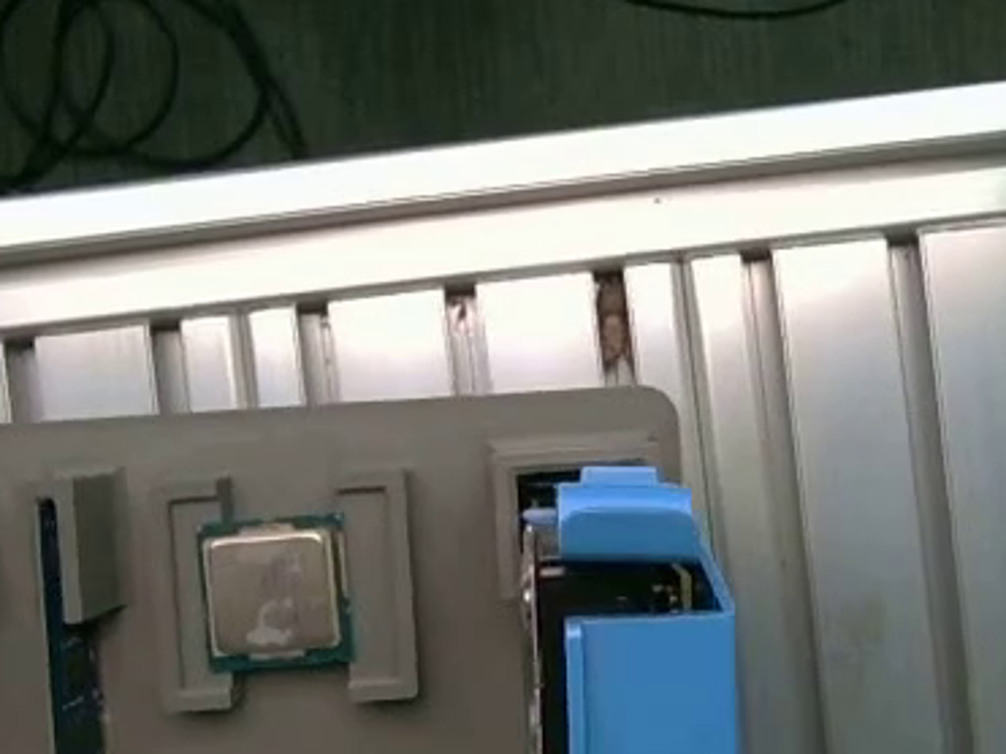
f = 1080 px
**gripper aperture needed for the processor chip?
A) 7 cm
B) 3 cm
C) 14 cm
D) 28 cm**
B) 3 cm

